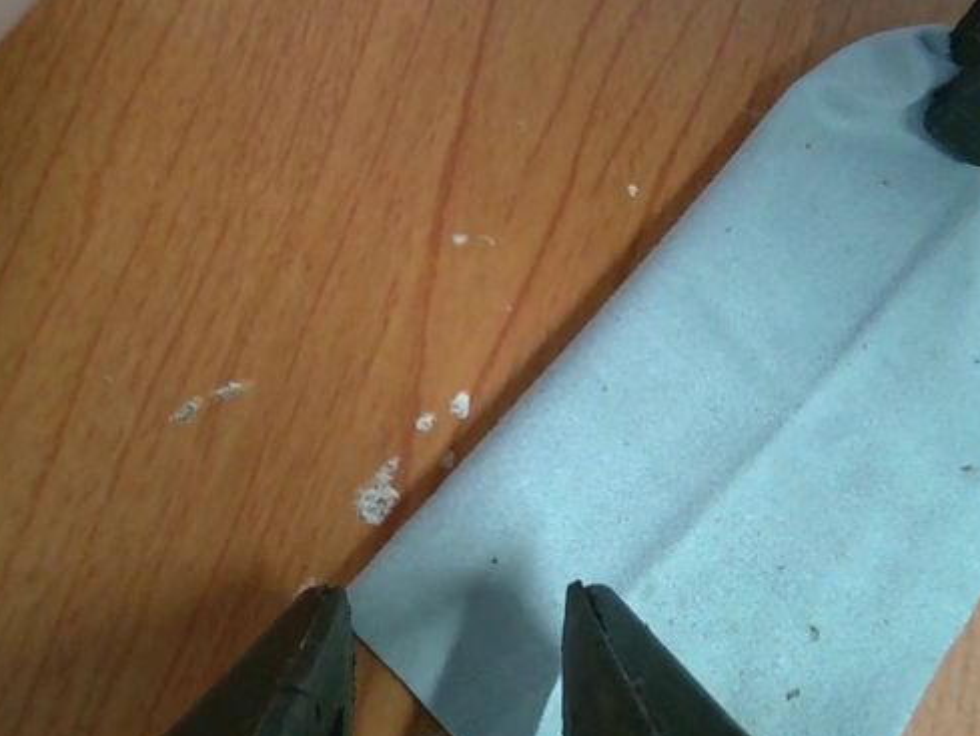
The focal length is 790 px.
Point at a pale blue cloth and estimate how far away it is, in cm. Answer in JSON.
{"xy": [802, 438], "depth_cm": 11.6}
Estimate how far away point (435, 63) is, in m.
0.120
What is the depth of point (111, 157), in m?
0.109
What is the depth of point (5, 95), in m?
0.108
